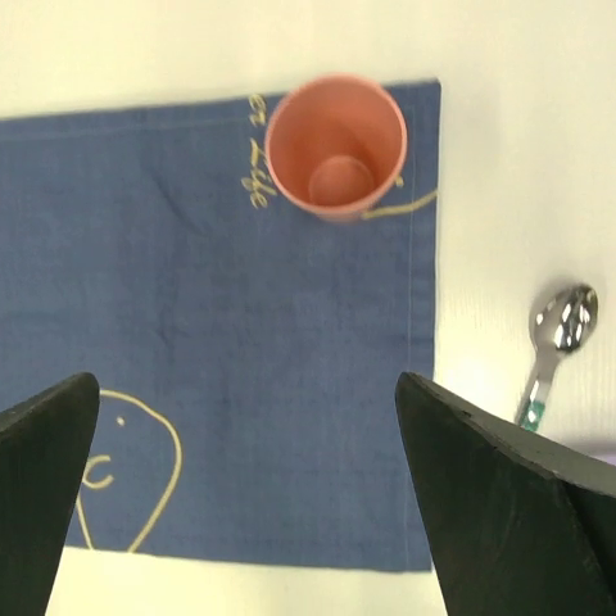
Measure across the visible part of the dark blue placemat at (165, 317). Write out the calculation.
Real span ≈ 41.5 cm
Edges: (160, 553), (170, 107)
Apparent span = √((170 − 160)² + (553 − 107)²) = 446 px
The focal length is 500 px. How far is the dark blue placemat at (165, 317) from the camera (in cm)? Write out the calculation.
Distance = focal length × real span ÷ apparent span = 500 × 41.5 ÷ 446 = 46.5 cm
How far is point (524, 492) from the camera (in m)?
0.080
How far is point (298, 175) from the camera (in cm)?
39.5
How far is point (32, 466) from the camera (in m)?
0.105
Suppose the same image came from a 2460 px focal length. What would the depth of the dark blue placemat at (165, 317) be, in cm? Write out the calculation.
Distance = focal length × real span ÷ apparent span = 2460 × 41.5 ÷ 446 = 228.9 cm
